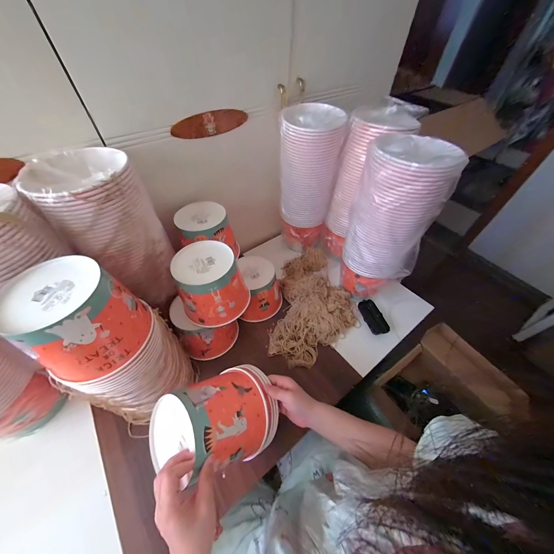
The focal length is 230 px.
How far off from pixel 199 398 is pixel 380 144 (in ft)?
1.84

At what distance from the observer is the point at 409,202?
46.4 centimetres

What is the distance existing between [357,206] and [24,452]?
90.1cm

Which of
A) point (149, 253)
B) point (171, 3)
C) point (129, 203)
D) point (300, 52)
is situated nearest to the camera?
point (129, 203)

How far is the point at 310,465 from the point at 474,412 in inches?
18.39

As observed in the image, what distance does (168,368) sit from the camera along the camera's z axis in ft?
1.62

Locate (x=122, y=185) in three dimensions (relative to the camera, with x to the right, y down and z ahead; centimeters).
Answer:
(-26.3, -15.5, 39.8)

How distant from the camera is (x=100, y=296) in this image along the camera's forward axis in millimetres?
325

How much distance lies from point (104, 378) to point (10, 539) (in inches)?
14.08

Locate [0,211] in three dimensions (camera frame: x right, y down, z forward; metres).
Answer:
(-0.377, -0.090, 0.320)

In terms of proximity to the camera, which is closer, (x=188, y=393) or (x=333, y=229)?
(x=188, y=393)

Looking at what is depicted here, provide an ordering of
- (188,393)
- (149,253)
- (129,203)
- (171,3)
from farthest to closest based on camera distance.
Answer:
1. (171,3)
2. (149,253)
3. (129,203)
4. (188,393)

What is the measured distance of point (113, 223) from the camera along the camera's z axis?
1.344ft

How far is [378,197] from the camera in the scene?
48.4 centimetres

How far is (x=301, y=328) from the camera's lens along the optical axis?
2.160ft

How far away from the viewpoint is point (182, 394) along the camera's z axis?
36.3 centimetres

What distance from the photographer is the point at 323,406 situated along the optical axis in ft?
1.39

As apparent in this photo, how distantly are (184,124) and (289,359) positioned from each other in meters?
0.61

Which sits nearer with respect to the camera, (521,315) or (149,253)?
(149,253)

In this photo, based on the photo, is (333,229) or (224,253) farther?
(333,229)

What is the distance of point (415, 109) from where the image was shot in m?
0.56

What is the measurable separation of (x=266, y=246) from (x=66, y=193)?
0.65 m

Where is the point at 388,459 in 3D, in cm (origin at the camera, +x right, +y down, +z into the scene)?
(18.8, 30.8, 39.4)
